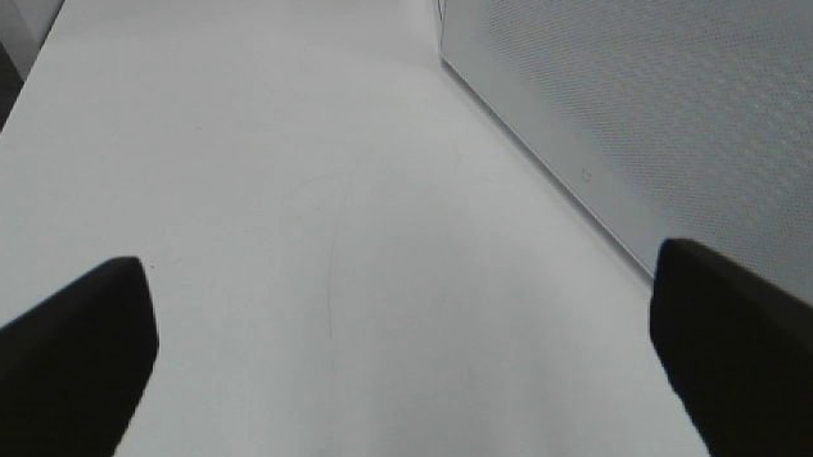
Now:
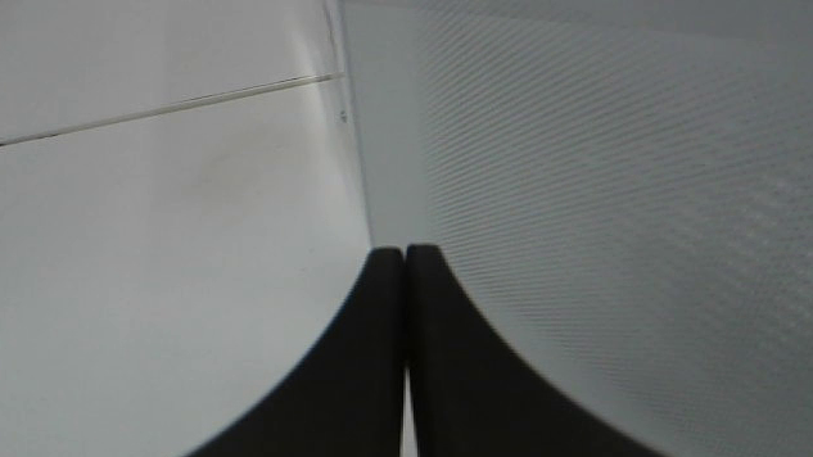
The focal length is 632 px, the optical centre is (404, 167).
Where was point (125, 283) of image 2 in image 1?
[271, 29]
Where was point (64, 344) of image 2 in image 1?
[233, 55]
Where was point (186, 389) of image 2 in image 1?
[309, 94]
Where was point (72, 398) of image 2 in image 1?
[240, 84]
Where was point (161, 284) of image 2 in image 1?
[294, 35]
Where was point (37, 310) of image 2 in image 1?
[215, 33]
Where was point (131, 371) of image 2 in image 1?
[276, 78]
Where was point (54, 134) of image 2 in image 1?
out of view
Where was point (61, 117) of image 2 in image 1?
out of view
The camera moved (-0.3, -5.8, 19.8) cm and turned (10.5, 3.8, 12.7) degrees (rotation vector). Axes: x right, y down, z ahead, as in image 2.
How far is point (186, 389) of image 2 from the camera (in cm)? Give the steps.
Match in image 1: (309, 94)
Lens distortion: small
Corrected for the turn = (309, 94) rotated by (-10.5, -3.8, -12.7) degrees = (265, 237)
Disparity in y = 237 - 389 = -152 px
Pixels from centre = 237 - 167 = 70 px
Depth = (focal length * move down - pixels from centre * move ahead) / disparity = (632 * (-5.8) - 70 * 19.8) / (-152) = (-3665.6 - 1386) / (-152) = -5051.6 / (-152) = 33.2 cm
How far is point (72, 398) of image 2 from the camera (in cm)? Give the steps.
Match in image 1: (240, 84)
Lens distortion: small
Corrected for the turn = (240, 84) rotated by (-10.5, -3.8, -12.7) degrees = (193, 242)
Disparity in y = 242 - 398 = -156 px
Pixels from centre = 242 - 167 = 75 px
Depth = (focal length * move down - pixels from centre * move ahead) / disparity = (632 * (-5.8) - 75 * 19.8) / (-156) = (-3665.6 - 1485) / (-156) = -5150.6 / (-156) = 33.0 cm
